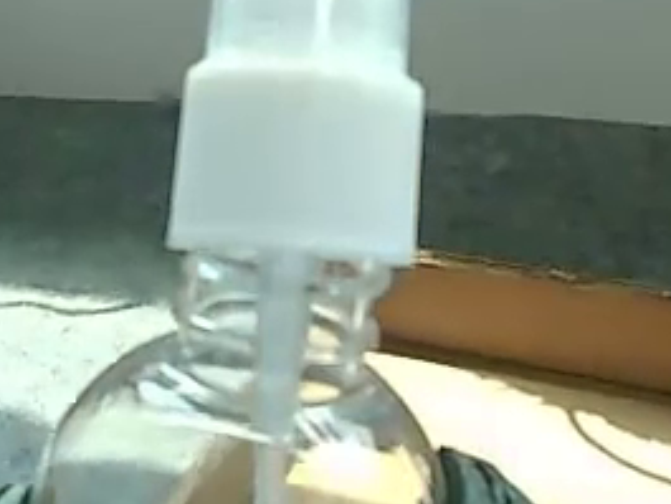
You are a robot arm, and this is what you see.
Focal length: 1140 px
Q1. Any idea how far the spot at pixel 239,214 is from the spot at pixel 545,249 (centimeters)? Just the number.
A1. 33.5

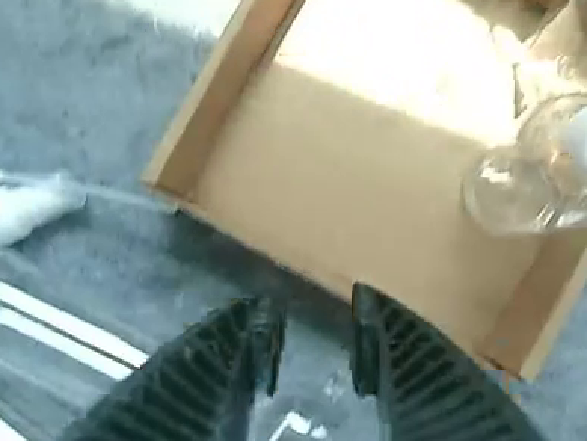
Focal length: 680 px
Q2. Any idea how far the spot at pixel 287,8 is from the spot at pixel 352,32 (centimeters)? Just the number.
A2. 2.9

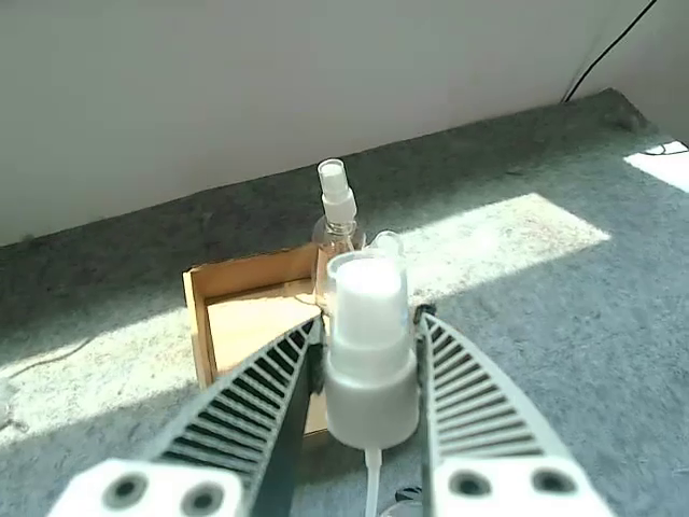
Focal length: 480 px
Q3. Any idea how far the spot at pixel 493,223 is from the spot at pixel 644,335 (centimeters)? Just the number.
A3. 16.8

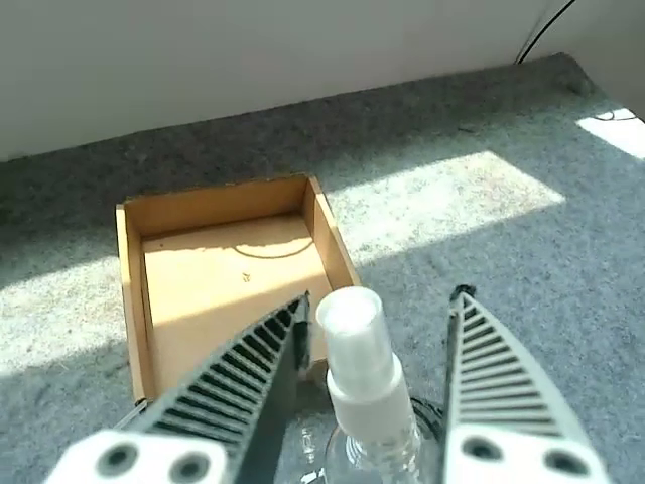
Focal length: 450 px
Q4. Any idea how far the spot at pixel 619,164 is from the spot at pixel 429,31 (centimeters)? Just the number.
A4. 25.7

